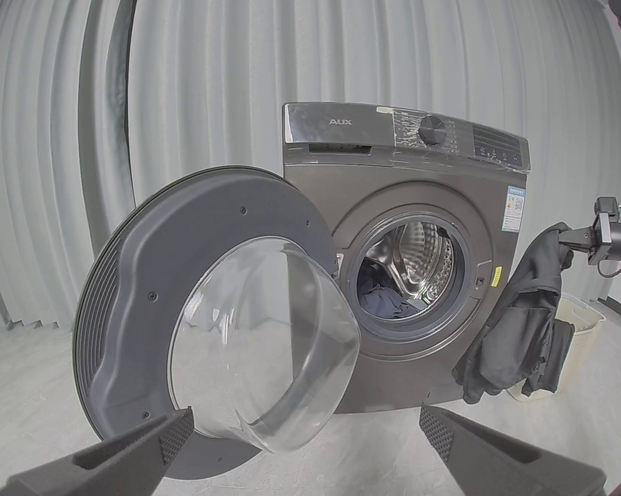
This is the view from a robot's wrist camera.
1. Tell me the distance from the camera to the spot at pixel 107,392. Round it.
Close to 14cm.
2. Between the spot at pixel 153,364 and the spot at pixel 479,200, which is at greater depth?
Probably the spot at pixel 479,200.
3. Give the depth of the spot at pixel 232,158 relative to the camera. Round it.
I'd estimate 96cm.
4. Where along the depth axis is the spot at pixel 494,241, counting from the camera? Round it.
51cm from the camera.
5. The spot at pixel 200,153: less than 200cm from camera? Yes or no?
yes
6. Distance of the spot at pixel 377,366 from the lens? Round it.
Somewhere near 59cm.
7. Using depth, how far is the spot at pixel 494,241 from the spot at pixel 377,366? Round it.
It's about 44cm.
